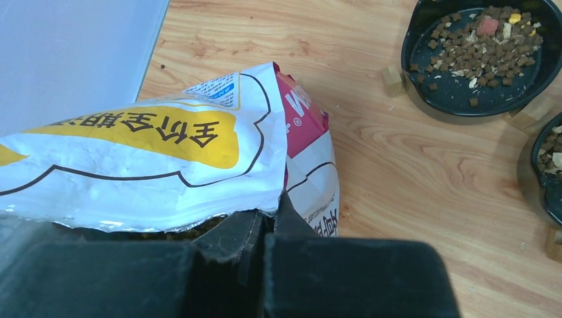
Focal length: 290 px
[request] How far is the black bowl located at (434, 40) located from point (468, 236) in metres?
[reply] Around 0.209 metres.
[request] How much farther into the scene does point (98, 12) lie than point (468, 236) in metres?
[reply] Around 0.197 metres.
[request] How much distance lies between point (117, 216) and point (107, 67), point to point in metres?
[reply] Around 0.519 metres.
